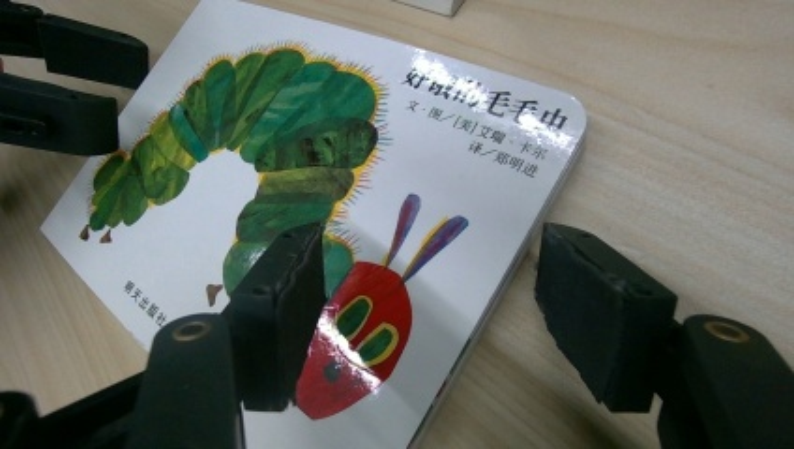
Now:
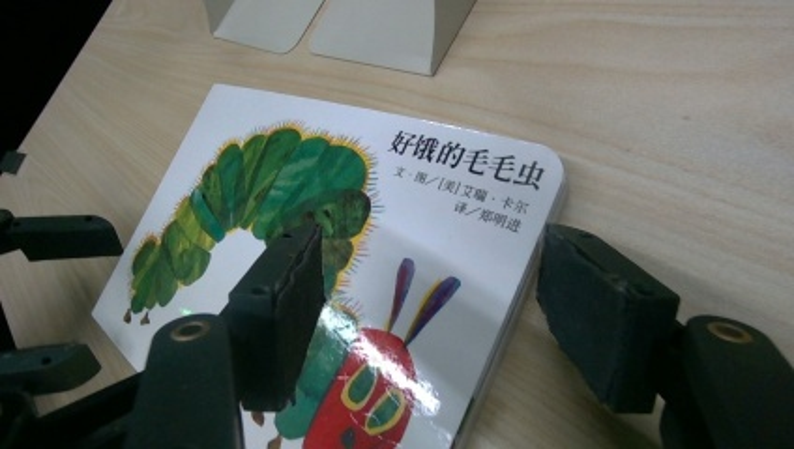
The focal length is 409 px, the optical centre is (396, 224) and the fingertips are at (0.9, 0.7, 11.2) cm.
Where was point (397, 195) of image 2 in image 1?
[408, 129]
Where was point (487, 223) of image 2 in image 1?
[502, 166]
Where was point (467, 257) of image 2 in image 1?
[477, 197]
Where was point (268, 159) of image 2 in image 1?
[265, 80]
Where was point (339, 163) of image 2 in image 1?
[346, 91]
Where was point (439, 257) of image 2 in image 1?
[447, 195]
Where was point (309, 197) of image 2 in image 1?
[309, 123]
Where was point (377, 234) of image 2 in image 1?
[382, 167]
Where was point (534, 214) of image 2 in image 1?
[552, 161]
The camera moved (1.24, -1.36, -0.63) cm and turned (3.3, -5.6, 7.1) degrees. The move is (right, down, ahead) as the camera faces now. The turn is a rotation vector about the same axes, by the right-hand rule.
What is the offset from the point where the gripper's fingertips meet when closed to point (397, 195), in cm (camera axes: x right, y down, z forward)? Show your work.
Match in image 1: (408, 129)
Lens distortion: small
With the camera's turn undone = (408, 129) rotated by (-3.3, 5.6, -7.1) degrees = (437, 150)
Parallax in y = 150 - 195 = -45 px
Pixels from centre = 150 - 224 = -74 px
Depth = (focal length * move down - pixels from centre * move ahead) / parallax = (409 * (-1.36) - (-74) * (-0.63)) / (-45) = (-556.24 - 46.62) / (-45) = -602.86 / (-45) = 13.4 cm
Right of the camera = (x - centre x) * depth / focal length = (397 - 396) * 13.4 / 409 = 0.0 cm
Down from the camera = (y - centre y) * depth / focal length = (195 - 224) * 13.4 / 409 = -1.0 cm
Offset = (right, down, depth) - fingertips = (0.0, -1.0, 13.4) - (0.9, 0.7, 11.2) = (-0.9, -1.7, 2.2) cm
Would closing now pinch that exact spot? no
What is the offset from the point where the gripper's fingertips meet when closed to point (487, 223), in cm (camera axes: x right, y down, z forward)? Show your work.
Match in image 1: (502, 166)
Lens distortion: small
With the camera's turn undone = (502, 166) rotated by (-3.3, 5.6, -7.1) degrees = (538, 173)
Parallax in x = 538 - 487 = 51 px
Pixels from centre = 538 - 396 = 142 px
Depth = (focal length * move right - pixels from centre * move ahead) / parallax = (409 * 1.24 - 142 * (-0.63)) / 51 = (507.16 - (-89.46)) / 51 = 596.62 / 51 = 11.7 cm
Right of the camera = (x - centre x) * depth / focal length = (487 - 396) * 11.7 / 409 = 2.6 cm
Down from the camera = (y - centre y) * depth / focal length = (223 - 224) * 11.7 / 409 = 0.0 cm
Offset = (right, down, depth) - fingertips = (2.6, 0.0, 11.7) - (0.9, 0.7, 11.2) = (1.7, -0.7, 0.5) cm
Would closing now pinch that exact spot? maybe
